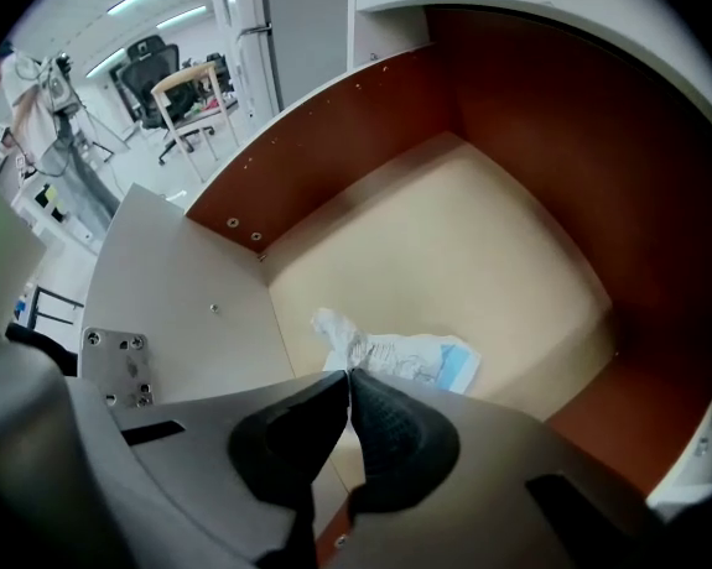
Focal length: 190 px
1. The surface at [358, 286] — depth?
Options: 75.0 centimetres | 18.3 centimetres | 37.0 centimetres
18.3 centimetres
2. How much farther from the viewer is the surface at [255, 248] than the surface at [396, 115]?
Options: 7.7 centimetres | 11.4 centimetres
7.7 centimetres
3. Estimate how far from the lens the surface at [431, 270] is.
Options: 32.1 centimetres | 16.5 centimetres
16.5 centimetres
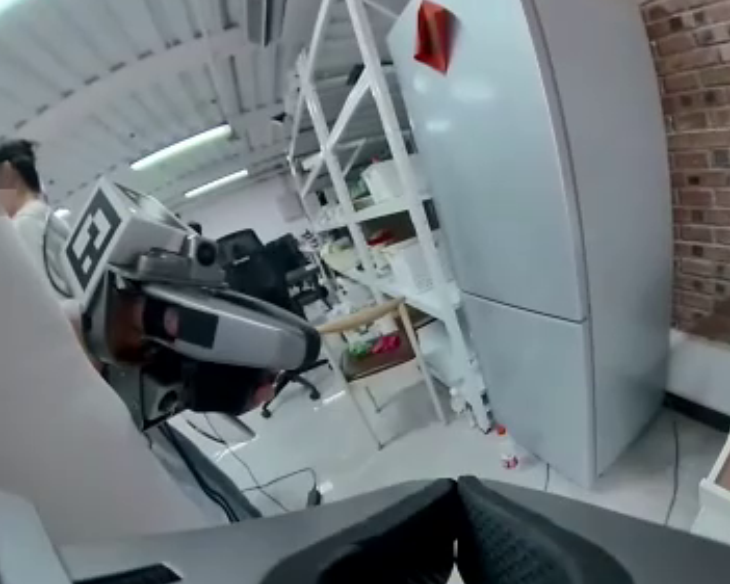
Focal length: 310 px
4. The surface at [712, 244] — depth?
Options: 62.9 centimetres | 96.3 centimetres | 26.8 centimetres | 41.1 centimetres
62.9 centimetres
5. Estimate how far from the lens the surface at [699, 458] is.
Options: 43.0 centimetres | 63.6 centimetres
63.6 centimetres
